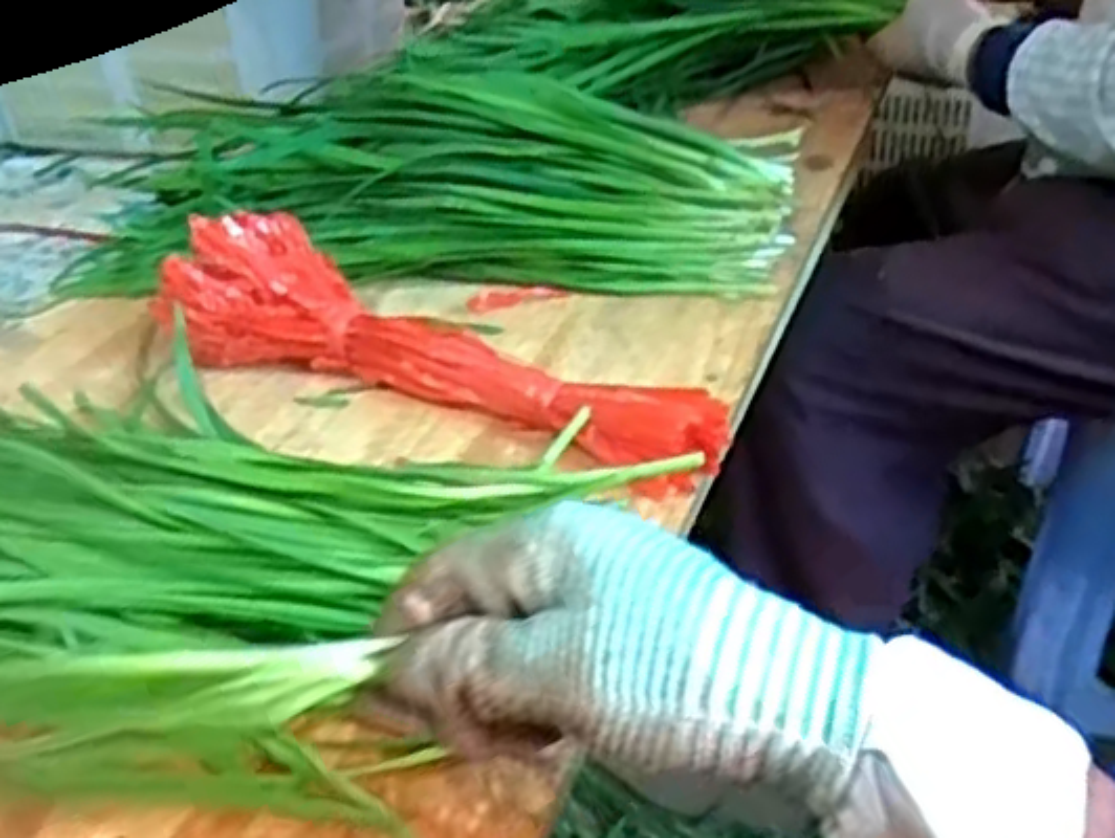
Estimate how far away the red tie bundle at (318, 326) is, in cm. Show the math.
Edge pixels: (161, 271), (727, 406)
Actual size ≈ 30.0 cm
Size in pixels = √((727 - 161)² + (406 - 271)²) = 582 px
Focal length ≈ 1190 px
Depth = focal length · actual size / size in pixels = 1190 · 30.0 / 582 = 61.3 cm
